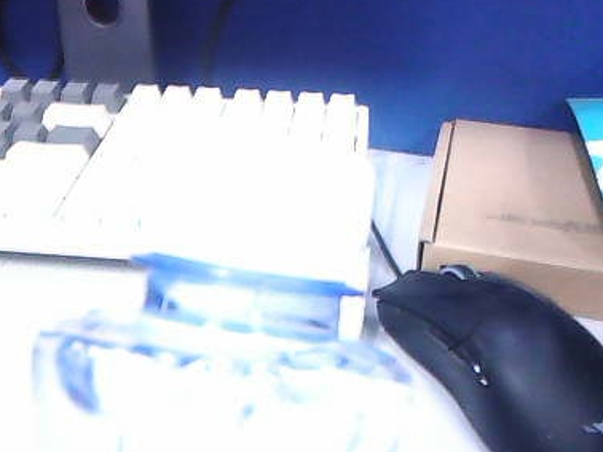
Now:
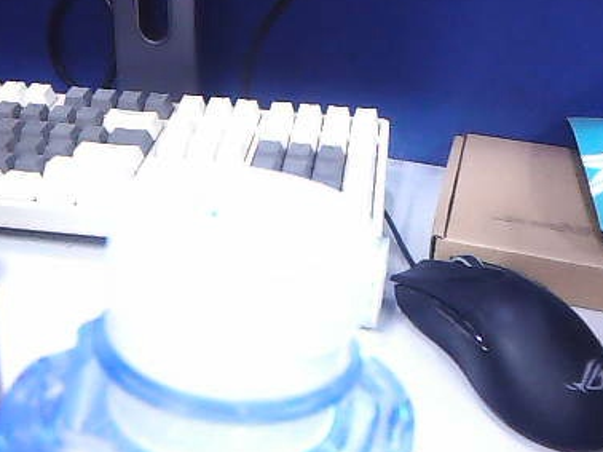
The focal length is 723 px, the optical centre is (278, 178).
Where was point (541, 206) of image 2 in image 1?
[542, 202]
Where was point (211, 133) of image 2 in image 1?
[165, 127]
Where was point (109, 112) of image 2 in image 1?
[50, 107]
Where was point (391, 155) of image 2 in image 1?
[371, 146]
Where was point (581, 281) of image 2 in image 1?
[592, 290]
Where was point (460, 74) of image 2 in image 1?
[446, 53]
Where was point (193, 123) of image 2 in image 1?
[144, 116]
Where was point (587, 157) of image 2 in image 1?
[593, 143]
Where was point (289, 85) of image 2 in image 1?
[256, 70]
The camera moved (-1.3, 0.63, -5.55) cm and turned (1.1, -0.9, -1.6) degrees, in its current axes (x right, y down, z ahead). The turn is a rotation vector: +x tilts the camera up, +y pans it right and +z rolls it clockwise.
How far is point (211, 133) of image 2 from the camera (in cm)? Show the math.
Match in image 1: (165, 127)
Lens distortion: small
Corrected for the turn = (165, 127) rotated by (-1.1, 0.9, 1.6) degrees = (178, 138)
Shift in x = 178 − 211 = -33 px
Pixels from centre = 178 − 278 = -100 px
Depth = (focal length × move right − pixels from centre × move ahead) / shift = (723 × (-1.3) − (-100) × (-5.55)) / (-33) = (-939.9 − 555) / (-33) = -1494.9 / (-33) = 45.3 cm
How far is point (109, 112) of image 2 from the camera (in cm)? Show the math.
Match in image 1: (50, 107)
Lens distortion: small
Corrected for the turn = (50, 107) rotated by (-1.1, 0.9, 1.6) degrees = (65, 115)
Shift in x = 65 − 109 = -44 px
Pixels from centre = 65 − 278 = -213 px
Depth = (focal length × move right − pixels from centre × move ahead) / shift = (723 × (-1.3) − (-213) × (-5.55)) / (-44) = (-939.9 − 1182.15) / (-44) = -2122.05 / (-44) = 48.2 cm
